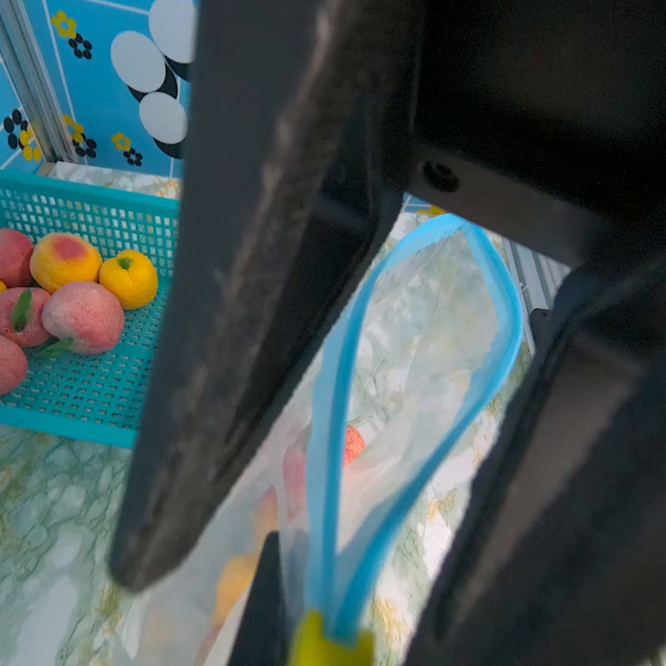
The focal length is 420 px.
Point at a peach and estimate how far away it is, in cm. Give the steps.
Location: (81, 313)
Edge pixels: (68, 338), (107, 291)
Apparent size = sqrt((107 - 68)^2 + (338 - 291)^2) = 61 px
Actual size: about 6.0 cm
Depth = focal length * actual size / apparent size = 420 * 6.0 / 61 = 41.3 cm
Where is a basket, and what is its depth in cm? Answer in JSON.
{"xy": [77, 397], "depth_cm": 45.1}
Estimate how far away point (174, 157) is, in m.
0.712
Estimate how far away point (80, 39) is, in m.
0.581
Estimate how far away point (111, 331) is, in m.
0.453
